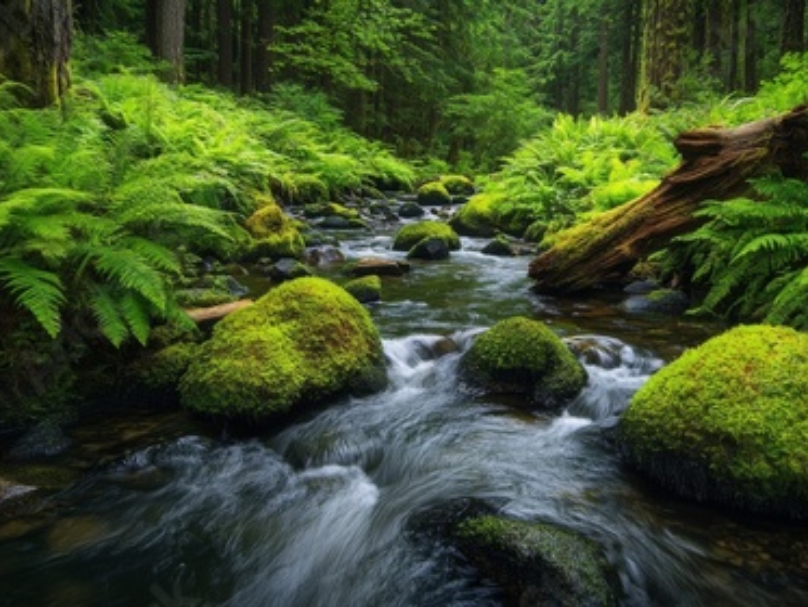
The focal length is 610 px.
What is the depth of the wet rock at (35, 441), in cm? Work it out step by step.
Edge pixels: (8, 457), (61, 424)
Real size ≈ 38.3 cm
Size in the image = √((61 - 8)² + (457 - 424)²) = 62 px
Distance = focal length · real size / size in the image = 610 · 38.3 / 62 = 376.8 cm
